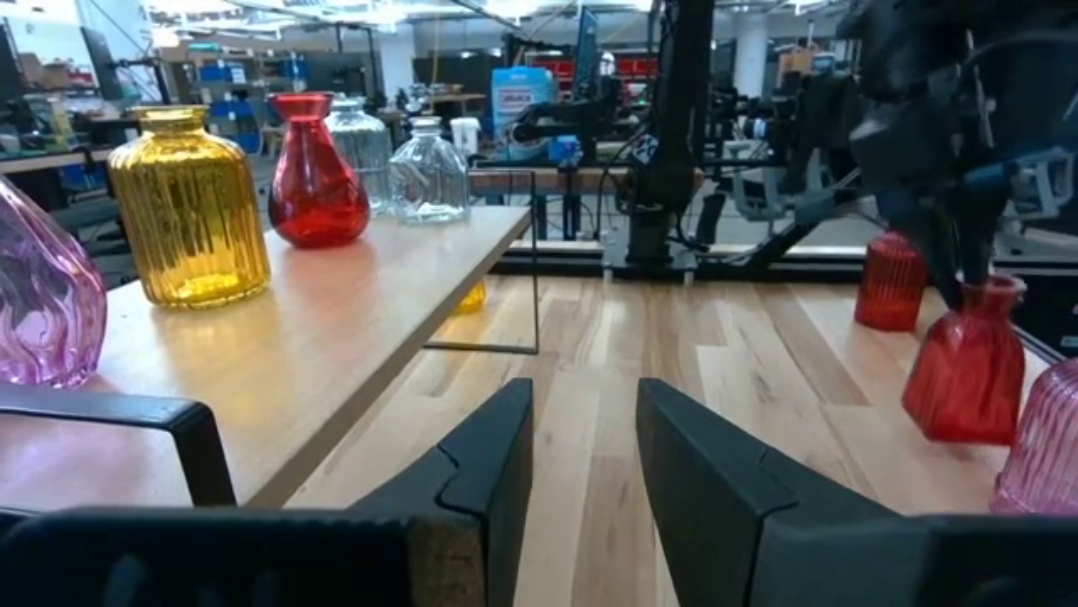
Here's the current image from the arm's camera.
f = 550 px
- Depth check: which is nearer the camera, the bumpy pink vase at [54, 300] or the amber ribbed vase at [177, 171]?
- Between the bumpy pink vase at [54, 300] and the amber ribbed vase at [177, 171], the one that comes first in depth is the bumpy pink vase.
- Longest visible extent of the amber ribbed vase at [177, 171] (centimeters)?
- Measured along its longest side, the amber ribbed vase at [177, 171] is about 9.5 cm.
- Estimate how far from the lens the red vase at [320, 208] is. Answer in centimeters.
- Along the camera's viewing axis, the red vase at [320, 208] is 36.7 cm out.
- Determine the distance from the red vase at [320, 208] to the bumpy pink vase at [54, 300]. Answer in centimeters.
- From the red vase at [320, 208] to the bumpy pink vase at [54, 300] it is 19.3 cm.
